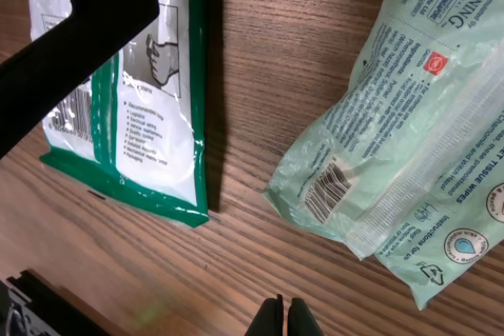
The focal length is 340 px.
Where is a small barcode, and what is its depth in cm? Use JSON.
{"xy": [328, 189], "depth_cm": 12.9}
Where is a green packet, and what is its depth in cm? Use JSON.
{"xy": [479, 112], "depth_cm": 9.7}
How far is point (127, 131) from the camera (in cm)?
19.4
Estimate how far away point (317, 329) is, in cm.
7.5
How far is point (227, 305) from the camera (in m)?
0.22
